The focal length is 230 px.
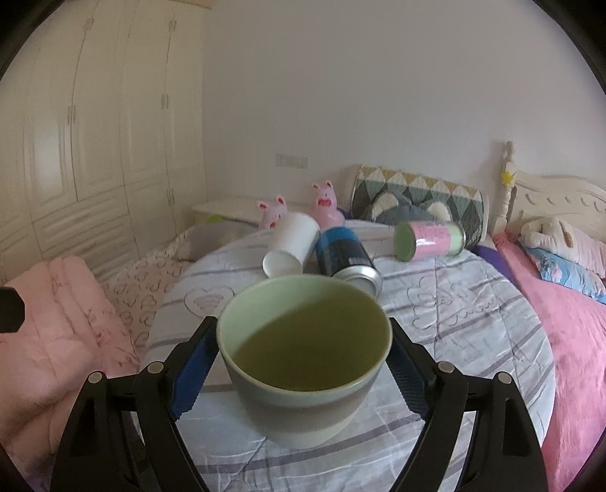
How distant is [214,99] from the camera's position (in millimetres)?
1519

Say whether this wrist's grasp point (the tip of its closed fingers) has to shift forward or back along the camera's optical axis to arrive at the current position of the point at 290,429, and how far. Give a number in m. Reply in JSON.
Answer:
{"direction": "back", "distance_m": 0.042}

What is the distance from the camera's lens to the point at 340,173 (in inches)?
50.96

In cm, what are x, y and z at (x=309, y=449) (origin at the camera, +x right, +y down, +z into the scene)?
(0.7, 12.6, 11.7)

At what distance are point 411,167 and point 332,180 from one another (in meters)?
0.48

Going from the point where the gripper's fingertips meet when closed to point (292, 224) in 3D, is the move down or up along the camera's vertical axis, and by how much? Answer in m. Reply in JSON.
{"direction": "up", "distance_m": 0.083}

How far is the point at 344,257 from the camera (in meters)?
0.24

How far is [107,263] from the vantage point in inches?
51.04

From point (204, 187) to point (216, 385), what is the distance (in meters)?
2.09

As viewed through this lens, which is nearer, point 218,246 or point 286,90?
point 218,246

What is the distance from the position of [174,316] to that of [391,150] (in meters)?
1.25

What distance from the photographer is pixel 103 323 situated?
1.651 ft

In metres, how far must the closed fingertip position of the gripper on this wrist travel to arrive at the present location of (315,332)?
0.01

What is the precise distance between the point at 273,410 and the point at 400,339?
0.06m

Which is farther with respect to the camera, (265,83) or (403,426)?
(265,83)

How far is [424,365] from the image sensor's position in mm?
71

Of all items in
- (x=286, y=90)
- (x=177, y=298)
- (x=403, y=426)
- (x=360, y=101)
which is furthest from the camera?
(x=286, y=90)

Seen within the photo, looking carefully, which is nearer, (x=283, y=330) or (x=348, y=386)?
(x=348, y=386)

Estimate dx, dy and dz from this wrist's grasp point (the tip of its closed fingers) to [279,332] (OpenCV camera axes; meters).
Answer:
(-0.013, 0.008, 0.007)

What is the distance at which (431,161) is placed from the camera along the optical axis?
0.99m

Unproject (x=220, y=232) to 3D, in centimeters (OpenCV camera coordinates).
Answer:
(-41.3, -14.1, 118.0)

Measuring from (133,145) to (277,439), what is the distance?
1.90 m

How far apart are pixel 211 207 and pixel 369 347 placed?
1620mm

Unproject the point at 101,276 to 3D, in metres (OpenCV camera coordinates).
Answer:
(-1.450, 0.126, 1.260)

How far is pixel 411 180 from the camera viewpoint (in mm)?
986

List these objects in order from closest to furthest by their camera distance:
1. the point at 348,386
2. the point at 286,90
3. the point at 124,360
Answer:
the point at 348,386 < the point at 124,360 < the point at 286,90

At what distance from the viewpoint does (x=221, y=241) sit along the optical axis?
113.4cm
